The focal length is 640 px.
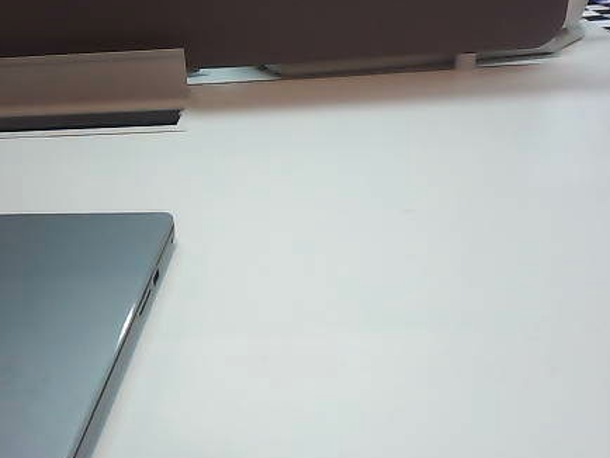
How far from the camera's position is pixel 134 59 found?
0.71 meters

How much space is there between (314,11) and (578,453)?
554 millimetres

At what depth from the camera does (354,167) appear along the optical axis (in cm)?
54.6

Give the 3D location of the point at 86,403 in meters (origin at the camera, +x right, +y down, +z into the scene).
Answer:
(-0.102, 0.082, 0.290)

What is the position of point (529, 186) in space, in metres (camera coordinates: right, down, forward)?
(0.170, -0.032, 0.505)

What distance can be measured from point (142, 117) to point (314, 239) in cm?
32.4

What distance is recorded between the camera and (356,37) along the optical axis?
73.0cm

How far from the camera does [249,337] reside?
354 millimetres

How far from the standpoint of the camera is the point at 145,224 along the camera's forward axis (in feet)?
1.43

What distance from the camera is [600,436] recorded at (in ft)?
0.95

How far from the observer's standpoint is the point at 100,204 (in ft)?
1.66

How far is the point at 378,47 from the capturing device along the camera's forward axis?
0.74m

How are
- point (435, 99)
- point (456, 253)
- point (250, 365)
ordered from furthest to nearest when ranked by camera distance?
point (435, 99), point (456, 253), point (250, 365)

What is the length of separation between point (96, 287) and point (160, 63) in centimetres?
40.6

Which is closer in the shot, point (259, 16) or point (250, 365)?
point (250, 365)

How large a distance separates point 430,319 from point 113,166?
0.34 m

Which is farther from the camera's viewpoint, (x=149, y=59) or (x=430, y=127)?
(x=149, y=59)

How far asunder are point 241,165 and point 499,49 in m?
0.36

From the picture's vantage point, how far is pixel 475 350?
0.34m

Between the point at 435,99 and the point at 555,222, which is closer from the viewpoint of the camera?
the point at 555,222

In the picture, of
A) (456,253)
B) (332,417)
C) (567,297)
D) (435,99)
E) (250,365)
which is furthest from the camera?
(435,99)

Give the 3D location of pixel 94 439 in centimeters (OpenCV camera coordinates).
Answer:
(-9.7, 9.8, 28.8)

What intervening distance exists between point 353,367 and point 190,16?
0.51 metres
